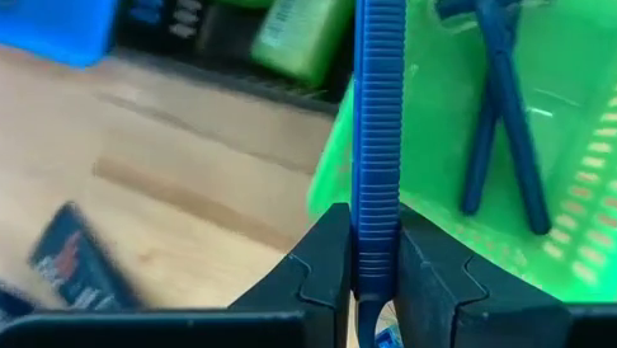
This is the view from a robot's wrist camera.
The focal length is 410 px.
how far is it the thin dark blue stick near x=380, y=81 to the spot at pixel x=36, y=177
Write numbers in words. Two hundred fifty-three millimetres
how far away is the thin dark blue stick near x=380, y=81 from the camera in this shot
Write numbers in words. Eighty-two millimetres
Check whether the distance from the camera to the green basket near x=568, y=184 is below 73 millimetres. True or false? False
Looking at this photo, is the spot at pixel x=611, y=113 or the spot at pixel x=359, y=90 farther from where the picture was taken? The spot at pixel x=611, y=113
